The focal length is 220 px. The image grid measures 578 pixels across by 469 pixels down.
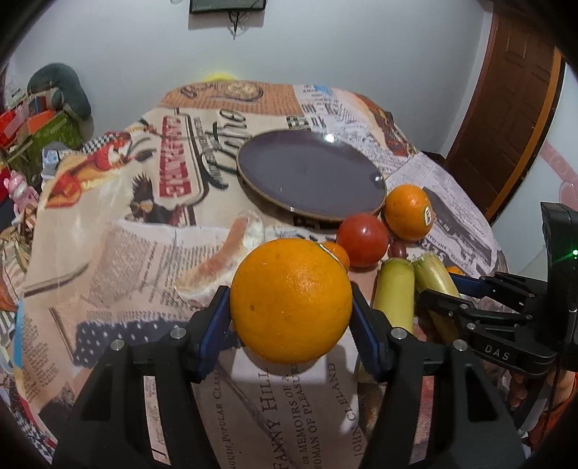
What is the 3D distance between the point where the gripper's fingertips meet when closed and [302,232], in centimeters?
9.5

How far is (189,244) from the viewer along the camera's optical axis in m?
0.188

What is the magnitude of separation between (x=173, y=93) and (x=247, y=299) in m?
0.529

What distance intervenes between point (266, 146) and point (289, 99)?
306mm

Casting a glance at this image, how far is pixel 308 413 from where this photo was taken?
9.9 centimetres

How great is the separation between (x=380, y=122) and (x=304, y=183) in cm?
36.6

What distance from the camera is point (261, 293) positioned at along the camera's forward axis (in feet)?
0.289

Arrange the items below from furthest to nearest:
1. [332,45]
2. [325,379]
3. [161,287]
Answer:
[332,45] > [161,287] > [325,379]

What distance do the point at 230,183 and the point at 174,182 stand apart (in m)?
0.067

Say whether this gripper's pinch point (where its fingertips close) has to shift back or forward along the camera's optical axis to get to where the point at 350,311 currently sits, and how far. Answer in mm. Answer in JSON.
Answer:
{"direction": "back", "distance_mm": 36}

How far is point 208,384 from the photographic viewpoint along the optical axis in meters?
0.104

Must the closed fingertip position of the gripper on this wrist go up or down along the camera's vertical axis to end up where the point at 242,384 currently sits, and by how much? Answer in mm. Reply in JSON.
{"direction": "down", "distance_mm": 59}

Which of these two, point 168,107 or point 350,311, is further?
point 168,107

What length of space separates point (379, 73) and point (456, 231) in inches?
56.20

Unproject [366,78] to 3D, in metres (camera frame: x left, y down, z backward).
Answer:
(-0.505, -1.028, -1.155)

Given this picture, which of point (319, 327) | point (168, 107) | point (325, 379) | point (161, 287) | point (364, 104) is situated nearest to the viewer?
point (319, 327)

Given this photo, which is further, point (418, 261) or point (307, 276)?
point (418, 261)

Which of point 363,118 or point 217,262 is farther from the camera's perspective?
point 363,118

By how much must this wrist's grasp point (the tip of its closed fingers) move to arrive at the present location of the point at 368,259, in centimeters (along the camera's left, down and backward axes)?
(-6.8, -1.2, -5.2)

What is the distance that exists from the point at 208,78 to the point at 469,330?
1.407 meters

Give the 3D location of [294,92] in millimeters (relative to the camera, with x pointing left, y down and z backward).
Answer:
(-12, -386, -523)

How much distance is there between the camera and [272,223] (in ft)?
0.717

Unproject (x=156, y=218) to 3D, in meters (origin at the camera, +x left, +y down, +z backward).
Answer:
(0.135, -0.014, -0.195)

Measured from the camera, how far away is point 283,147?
29.9 cm

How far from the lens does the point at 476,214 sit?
0.315 meters

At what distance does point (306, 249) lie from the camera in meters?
0.097

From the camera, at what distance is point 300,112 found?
1.472 feet
